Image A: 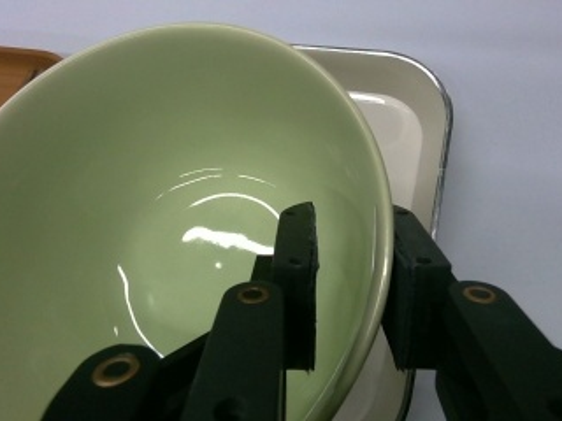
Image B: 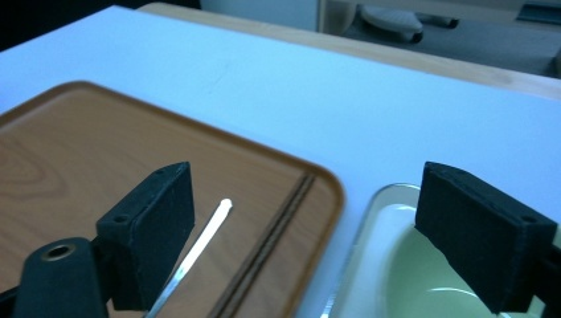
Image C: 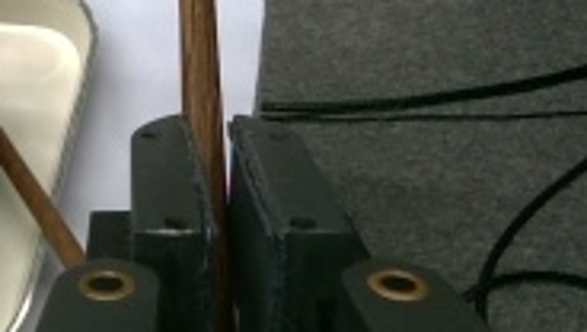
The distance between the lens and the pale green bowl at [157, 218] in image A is 5.8 inches.
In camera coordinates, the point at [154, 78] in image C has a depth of 9.8 inches.
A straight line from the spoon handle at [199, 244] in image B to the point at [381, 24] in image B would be 70.3 inches long.
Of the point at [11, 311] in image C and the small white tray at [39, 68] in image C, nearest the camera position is the point at [11, 311] in image C.
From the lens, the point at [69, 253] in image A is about 5.3 inches away.
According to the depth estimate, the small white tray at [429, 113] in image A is 5.6 inches from the camera.
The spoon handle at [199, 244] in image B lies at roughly 8.4 inches from the camera.
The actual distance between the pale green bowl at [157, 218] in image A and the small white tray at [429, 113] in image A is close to 4.4 inches.
